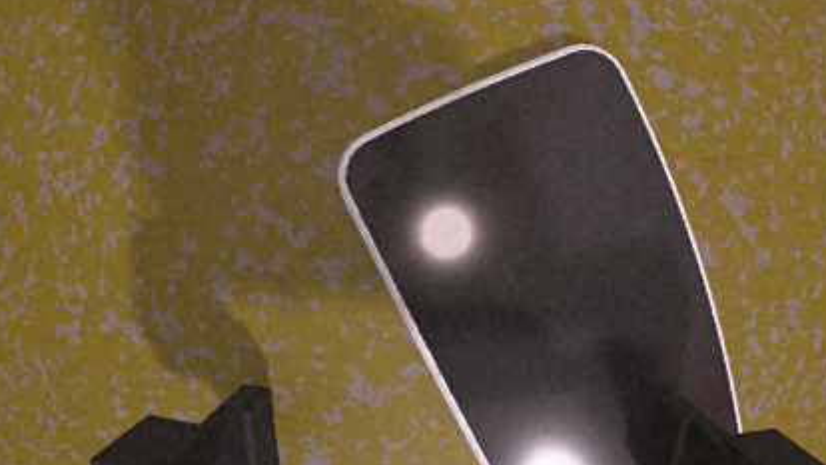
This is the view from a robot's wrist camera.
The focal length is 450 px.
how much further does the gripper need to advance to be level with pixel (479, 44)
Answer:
0.009 metres
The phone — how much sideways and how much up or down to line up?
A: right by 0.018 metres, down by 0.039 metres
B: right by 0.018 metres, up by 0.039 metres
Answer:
B: right by 0.018 metres, up by 0.039 metres
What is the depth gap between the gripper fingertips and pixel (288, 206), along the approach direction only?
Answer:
0.007 metres
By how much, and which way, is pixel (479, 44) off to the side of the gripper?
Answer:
Right by 0.003 metres
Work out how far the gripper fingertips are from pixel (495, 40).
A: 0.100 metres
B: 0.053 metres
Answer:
A: 0.100 metres
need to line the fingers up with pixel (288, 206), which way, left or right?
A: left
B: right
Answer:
A: left
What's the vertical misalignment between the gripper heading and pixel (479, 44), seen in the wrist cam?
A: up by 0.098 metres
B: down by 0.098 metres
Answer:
A: up by 0.098 metres
